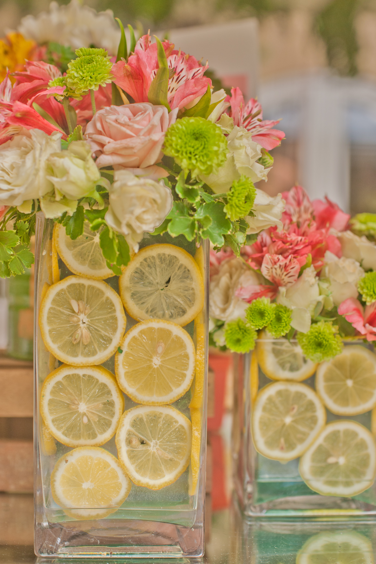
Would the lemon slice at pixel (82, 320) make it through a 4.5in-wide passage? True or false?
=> True.
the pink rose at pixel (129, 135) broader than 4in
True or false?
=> False.
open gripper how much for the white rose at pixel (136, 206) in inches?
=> I'd say 2in.
